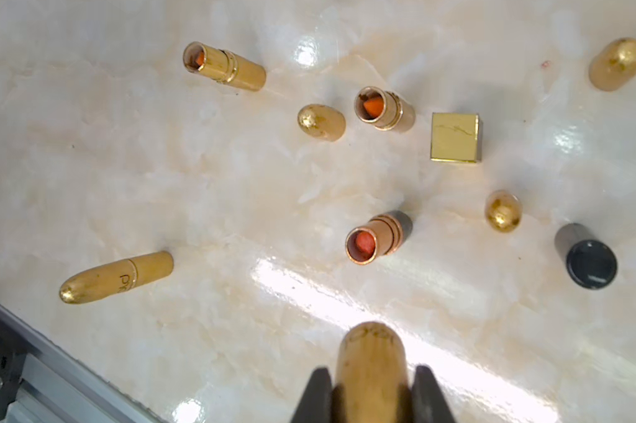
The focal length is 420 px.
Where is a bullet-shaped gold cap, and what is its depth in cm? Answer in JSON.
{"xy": [117, 276], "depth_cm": 26.1}
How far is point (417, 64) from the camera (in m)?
0.250
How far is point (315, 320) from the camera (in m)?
0.267
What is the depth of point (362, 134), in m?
0.260
